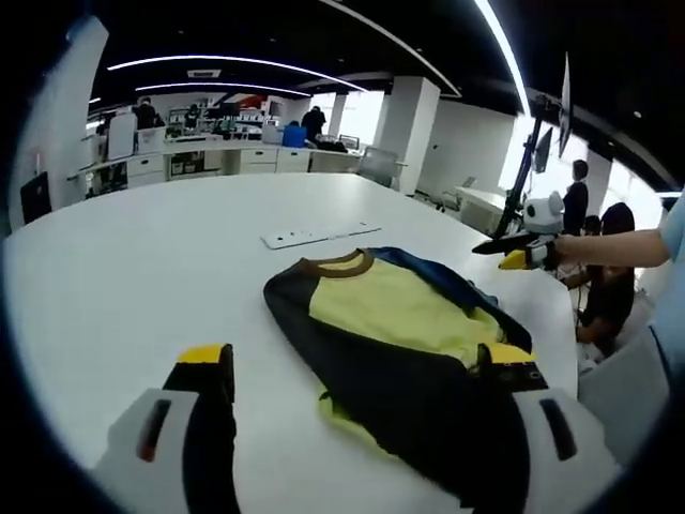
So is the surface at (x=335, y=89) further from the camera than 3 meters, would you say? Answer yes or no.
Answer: Yes.
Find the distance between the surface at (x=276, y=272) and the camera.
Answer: 0.32 meters.
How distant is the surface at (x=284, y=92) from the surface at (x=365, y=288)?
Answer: 7.43 meters.
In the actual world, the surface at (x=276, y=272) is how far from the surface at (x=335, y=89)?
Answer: 7.02 meters.
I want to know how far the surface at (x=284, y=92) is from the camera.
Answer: 5.45 meters.
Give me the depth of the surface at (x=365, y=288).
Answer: 0.32 meters.
